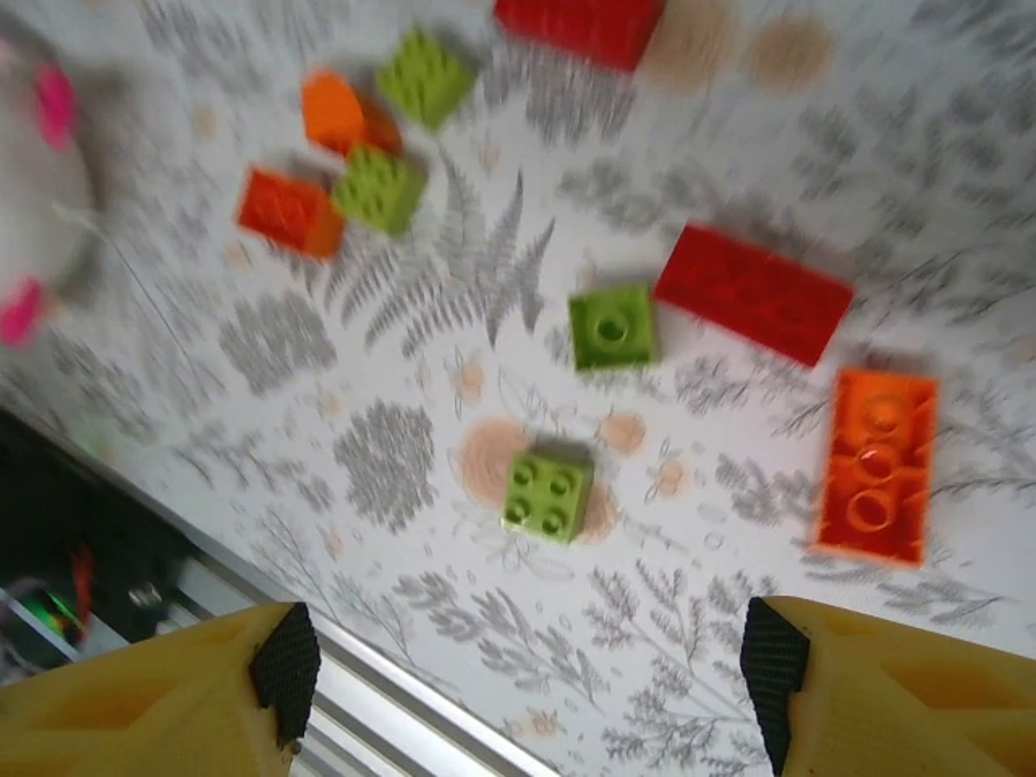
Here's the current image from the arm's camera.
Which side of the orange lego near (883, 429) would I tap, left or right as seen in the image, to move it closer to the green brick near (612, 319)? right
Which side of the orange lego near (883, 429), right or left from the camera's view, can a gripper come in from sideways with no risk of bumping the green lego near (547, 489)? right
